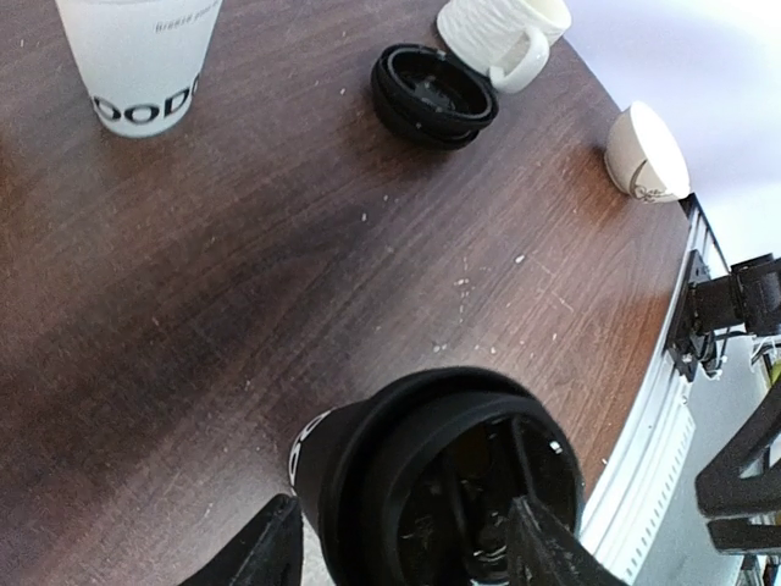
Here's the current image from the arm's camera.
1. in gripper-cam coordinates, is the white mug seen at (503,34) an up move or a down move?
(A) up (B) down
A
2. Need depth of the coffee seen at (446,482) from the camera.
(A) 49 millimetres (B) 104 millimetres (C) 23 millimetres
B
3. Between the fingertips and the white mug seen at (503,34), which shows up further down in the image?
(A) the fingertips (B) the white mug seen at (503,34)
A
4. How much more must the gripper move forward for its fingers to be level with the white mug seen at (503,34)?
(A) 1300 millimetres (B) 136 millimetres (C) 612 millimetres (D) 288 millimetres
D
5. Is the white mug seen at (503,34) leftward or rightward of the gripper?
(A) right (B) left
A
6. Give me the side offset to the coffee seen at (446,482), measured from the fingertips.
Right 11 millimetres.
